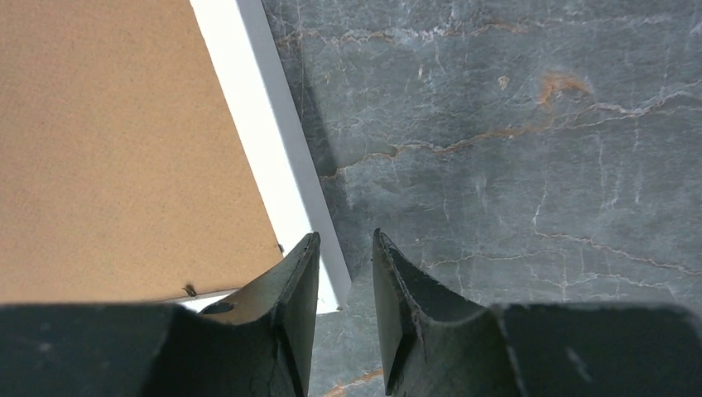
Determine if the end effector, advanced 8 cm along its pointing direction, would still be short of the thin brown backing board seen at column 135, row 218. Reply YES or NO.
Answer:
NO
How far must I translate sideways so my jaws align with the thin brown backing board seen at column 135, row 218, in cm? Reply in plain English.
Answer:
To line the gripper up with the thin brown backing board seen at column 135, row 218, it needs to move 11.8 cm left.
